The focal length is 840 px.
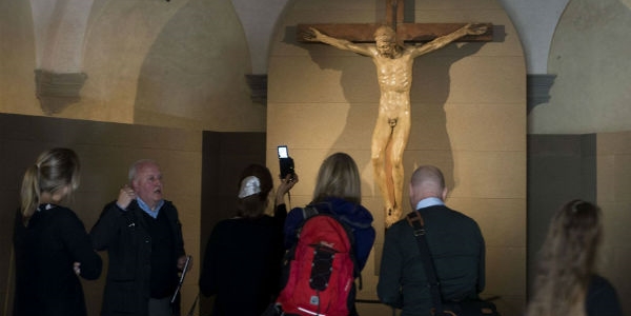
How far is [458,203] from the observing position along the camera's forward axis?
299 inches

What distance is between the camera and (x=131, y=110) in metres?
8.00

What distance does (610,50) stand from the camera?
778cm

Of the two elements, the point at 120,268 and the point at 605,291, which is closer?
the point at 605,291

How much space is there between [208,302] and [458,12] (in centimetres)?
361

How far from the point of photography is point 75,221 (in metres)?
3.36

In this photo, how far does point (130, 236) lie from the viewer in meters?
3.76

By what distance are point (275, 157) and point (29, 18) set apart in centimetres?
252

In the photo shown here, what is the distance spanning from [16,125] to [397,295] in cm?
423

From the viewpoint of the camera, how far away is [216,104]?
833 cm

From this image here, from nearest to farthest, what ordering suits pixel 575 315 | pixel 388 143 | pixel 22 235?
pixel 575 315, pixel 22 235, pixel 388 143

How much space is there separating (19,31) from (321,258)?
5.18m

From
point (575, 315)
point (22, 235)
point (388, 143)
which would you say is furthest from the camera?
point (388, 143)

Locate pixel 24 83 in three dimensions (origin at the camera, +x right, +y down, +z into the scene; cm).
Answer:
(-261, -66, 751)

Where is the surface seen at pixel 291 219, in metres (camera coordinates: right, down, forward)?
(-0.10, 0.25, 3.40)

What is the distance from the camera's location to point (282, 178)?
459 centimetres

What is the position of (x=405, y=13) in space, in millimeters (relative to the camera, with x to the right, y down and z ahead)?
(831, -1336, 7738)

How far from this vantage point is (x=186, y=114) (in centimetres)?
823

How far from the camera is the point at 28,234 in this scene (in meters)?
3.37

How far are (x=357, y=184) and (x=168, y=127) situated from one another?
4501 millimetres

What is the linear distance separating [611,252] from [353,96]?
8.81 ft

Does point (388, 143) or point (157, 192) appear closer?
point (157, 192)

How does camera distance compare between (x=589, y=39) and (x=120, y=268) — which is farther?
(x=589, y=39)
